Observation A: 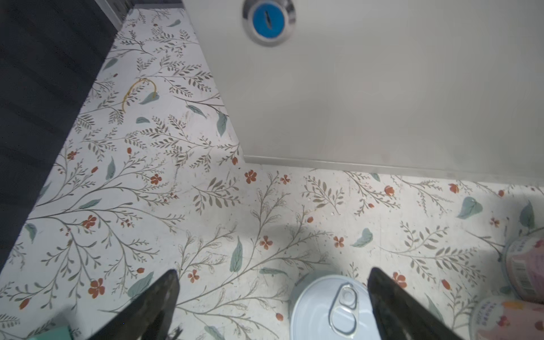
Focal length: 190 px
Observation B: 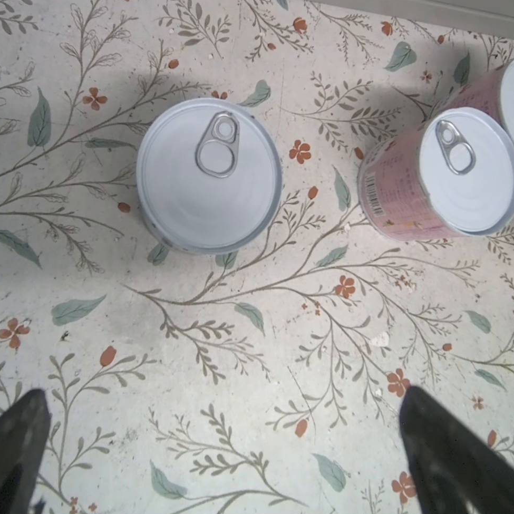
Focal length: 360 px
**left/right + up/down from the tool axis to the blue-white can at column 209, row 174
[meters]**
0.004 left, 0.020 up

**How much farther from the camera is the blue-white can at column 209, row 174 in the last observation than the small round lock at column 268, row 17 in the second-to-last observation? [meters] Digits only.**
0.087

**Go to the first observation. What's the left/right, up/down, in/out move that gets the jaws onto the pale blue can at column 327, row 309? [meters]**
0.043 right, 0.067 down, 0.024 forward

